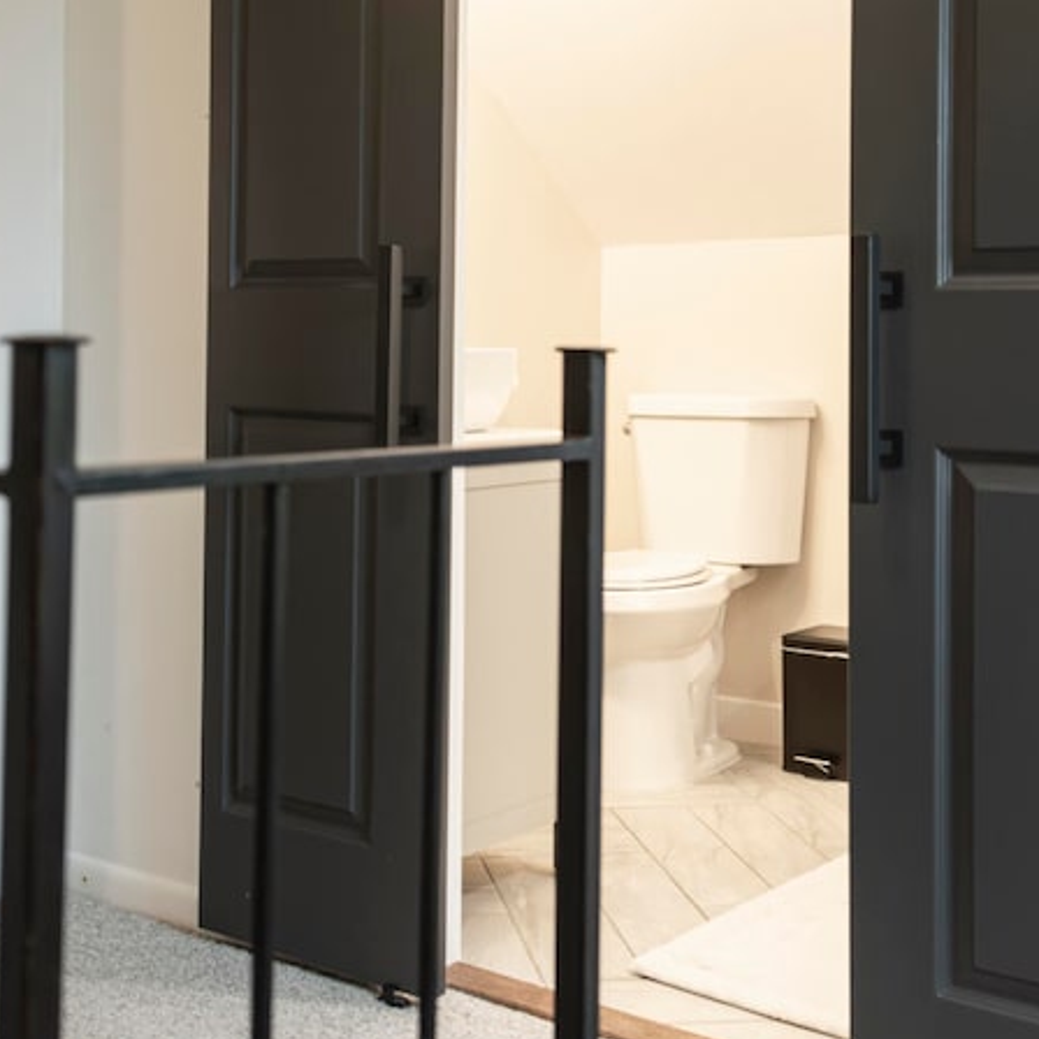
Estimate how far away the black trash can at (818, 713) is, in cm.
382.2
